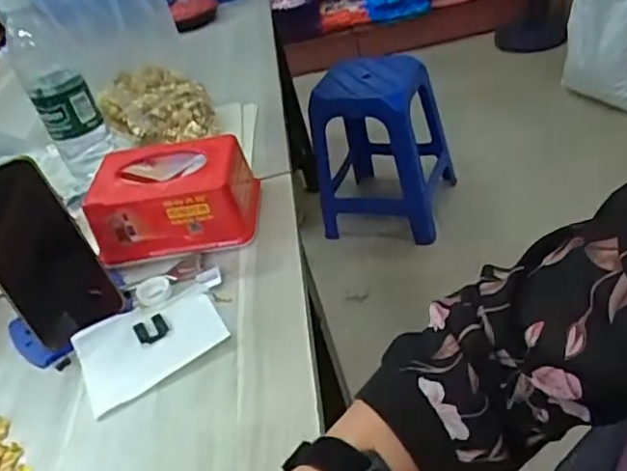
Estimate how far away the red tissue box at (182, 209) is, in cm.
61.7
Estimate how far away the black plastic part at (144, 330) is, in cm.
52.5
